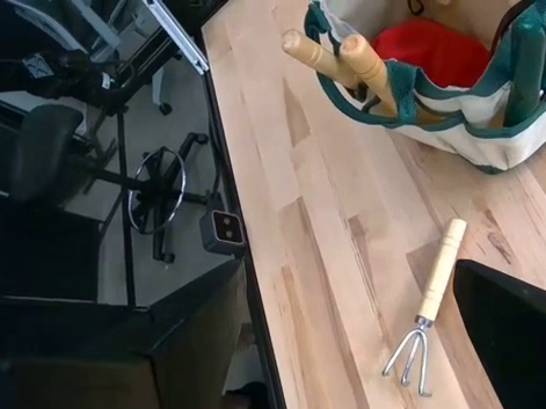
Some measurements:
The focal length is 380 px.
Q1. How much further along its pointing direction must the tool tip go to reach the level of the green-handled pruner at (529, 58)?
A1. Around 11.4 cm to go.

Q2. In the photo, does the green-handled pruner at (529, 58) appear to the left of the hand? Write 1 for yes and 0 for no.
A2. 0

